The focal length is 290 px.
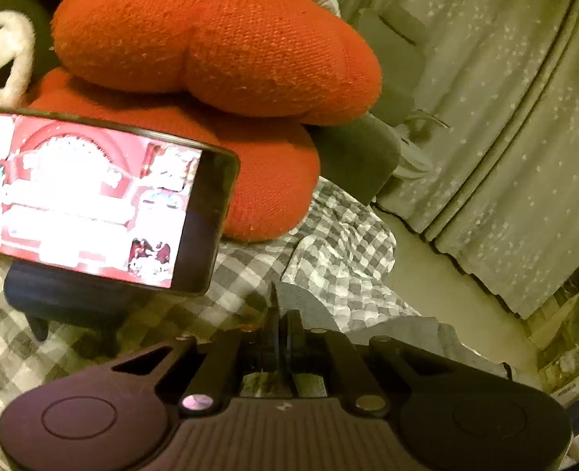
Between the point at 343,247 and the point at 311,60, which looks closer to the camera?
the point at 311,60

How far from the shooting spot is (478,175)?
143.6 cm

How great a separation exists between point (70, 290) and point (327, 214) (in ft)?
1.234

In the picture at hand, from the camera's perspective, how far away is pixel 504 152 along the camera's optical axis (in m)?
1.320

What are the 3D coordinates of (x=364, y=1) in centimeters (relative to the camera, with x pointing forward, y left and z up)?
(123.0, -42.7, 131.5)

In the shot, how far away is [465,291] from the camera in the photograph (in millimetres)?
1548

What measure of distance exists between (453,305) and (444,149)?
0.870 m

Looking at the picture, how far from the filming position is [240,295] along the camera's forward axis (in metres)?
0.227

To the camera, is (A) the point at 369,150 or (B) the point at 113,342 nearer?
(B) the point at 113,342

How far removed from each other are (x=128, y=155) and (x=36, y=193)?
0.170 feet

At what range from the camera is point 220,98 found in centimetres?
18.9

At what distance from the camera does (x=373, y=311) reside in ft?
0.946

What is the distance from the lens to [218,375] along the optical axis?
0.230ft

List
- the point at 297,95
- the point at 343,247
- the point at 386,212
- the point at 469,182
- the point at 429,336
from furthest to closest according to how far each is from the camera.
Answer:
1. the point at 386,212
2. the point at 469,182
3. the point at 343,247
4. the point at 429,336
5. the point at 297,95

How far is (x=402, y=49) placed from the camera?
1.228 metres

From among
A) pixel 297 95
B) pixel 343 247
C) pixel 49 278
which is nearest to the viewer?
pixel 49 278

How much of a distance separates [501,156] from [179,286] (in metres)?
1.818

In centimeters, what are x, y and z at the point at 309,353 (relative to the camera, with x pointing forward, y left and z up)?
(9.4, -0.7, -4.0)

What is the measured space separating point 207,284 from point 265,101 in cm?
13.0

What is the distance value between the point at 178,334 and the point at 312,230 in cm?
22.8

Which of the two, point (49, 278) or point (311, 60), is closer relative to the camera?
point (49, 278)

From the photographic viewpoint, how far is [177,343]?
8.6 cm

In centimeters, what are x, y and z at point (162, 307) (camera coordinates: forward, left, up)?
(18.8, 8.8, -5.0)
